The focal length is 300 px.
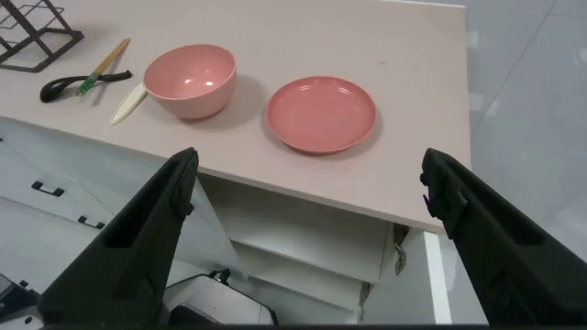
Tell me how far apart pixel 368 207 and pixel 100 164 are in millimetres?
509

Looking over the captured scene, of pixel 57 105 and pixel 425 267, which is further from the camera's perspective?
pixel 57 105

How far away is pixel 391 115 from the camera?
46.9 centimetres

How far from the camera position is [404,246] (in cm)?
44.8

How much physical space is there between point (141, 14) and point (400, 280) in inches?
33.08

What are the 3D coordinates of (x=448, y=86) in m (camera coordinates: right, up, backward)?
(0.268, 0.134, -0.505)

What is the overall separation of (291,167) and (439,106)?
0.859 ft

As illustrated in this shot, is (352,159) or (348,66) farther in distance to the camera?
(348,66)

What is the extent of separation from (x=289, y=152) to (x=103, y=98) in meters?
0.375

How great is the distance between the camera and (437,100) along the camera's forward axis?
48.3 cm

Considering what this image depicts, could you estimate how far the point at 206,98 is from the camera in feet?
1.384

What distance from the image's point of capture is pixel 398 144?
16.94 inches

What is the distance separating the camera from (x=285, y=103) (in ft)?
1.620

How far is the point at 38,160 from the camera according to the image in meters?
0.726

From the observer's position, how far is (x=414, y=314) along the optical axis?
37.4cm

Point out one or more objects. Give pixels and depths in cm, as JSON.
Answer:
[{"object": "pink bowl", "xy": [190, 80], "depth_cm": 52.2}, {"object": "pink plate", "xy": [322, 113], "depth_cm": 48.4}]

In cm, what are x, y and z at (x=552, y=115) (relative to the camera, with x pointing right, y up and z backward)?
(72.4, 13.9, -81.4)

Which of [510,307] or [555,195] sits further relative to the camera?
[555,195]
